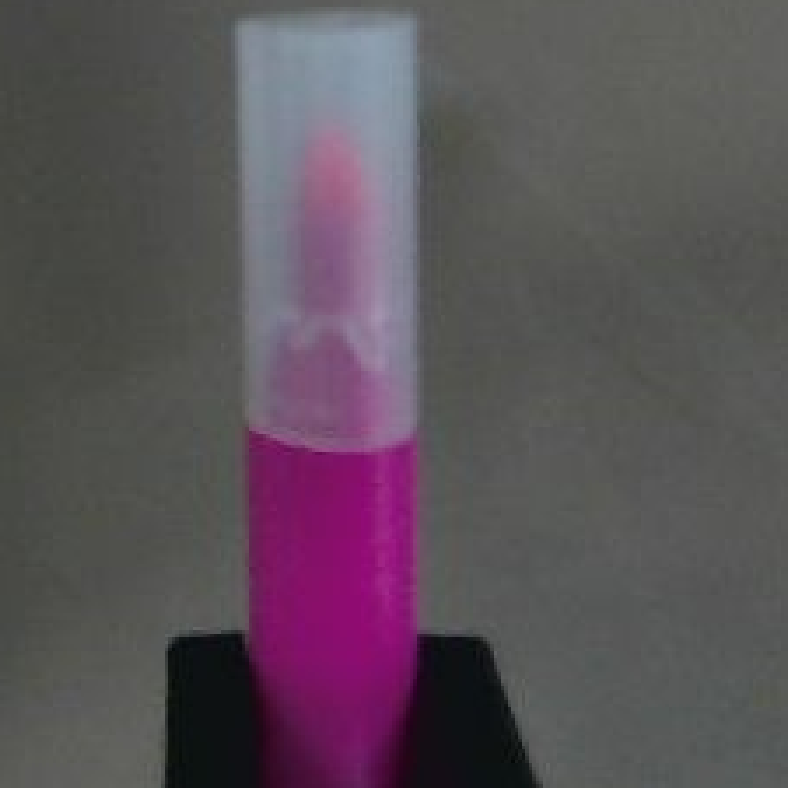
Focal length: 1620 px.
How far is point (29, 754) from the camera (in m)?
0.23
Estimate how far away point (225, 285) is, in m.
0.22
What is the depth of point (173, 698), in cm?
14.6
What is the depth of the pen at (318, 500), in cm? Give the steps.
Physical size ≈ 1.5 cm
Edge pixels: (250, 500), (415, 500)
Size in pixels = 415 - 250 = 165 px
Distance = focal length · physical size / size in pixels = 1620 · 1.5 / 165 = 14.7 cm
